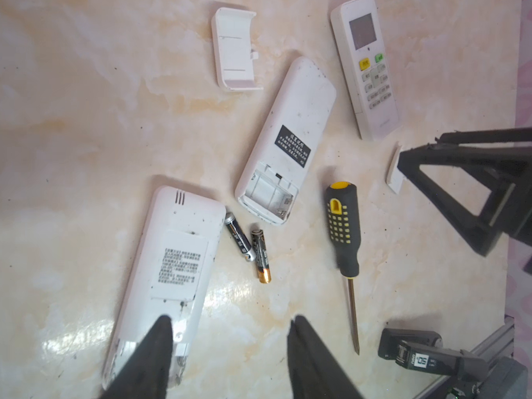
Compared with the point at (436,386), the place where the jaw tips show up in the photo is higher.
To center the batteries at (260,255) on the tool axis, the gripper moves 0.028 m right and 0.062 m down.
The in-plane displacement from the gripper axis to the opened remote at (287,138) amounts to 0.050 m right and 0.021 m up.
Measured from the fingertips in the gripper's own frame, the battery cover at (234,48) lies 0.006 m right, 0.082 m up and 0.166 m forward.
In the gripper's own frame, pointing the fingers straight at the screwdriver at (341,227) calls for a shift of 0.108 m right and 0.060 m down.
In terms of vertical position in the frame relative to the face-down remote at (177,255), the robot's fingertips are further down.
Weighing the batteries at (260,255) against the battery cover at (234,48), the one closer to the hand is the batteries.
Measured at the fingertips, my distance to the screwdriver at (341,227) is 0.186 m.
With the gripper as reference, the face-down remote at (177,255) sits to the left.
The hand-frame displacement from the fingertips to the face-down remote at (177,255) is 0.033 m left, 0.033 m down and 0.076 m forward.
